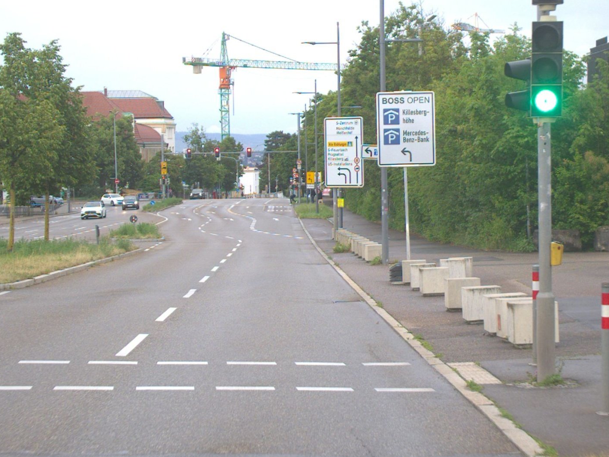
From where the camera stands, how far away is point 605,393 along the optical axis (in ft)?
40.9

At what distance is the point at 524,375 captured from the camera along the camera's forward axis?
46.3 feet

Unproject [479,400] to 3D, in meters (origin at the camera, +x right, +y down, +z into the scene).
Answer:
(1.45, 1.41, 12.31)

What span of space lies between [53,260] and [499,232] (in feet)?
55.1

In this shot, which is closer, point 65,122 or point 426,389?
point 426,389

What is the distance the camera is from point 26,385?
516 inches

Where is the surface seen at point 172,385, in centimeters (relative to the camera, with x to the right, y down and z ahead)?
(-118, 140, 1332)

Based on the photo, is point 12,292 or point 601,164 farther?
point 601,164

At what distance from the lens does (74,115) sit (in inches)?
2018

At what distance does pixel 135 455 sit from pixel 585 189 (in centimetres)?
3754

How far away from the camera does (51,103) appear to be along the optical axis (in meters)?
45.0

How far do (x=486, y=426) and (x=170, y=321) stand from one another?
34.3ft

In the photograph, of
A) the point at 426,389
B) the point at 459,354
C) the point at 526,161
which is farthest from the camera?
the point at 526,161

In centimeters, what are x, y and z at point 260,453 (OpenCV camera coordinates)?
(-28, 143, 951)

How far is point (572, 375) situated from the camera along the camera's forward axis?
1310 centimetres

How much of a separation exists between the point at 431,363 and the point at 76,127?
30.1 meters

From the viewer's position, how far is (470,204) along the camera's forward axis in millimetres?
53701

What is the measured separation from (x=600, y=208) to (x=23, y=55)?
18.1 m

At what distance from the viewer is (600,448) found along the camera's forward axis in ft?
31.9

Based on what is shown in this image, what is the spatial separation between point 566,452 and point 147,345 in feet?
28.2

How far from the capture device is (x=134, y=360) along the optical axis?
15.5m

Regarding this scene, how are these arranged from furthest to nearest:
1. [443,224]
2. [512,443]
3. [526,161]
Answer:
[443,224]
[526,161]
[512,443]

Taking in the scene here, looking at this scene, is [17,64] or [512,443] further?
[17,64]
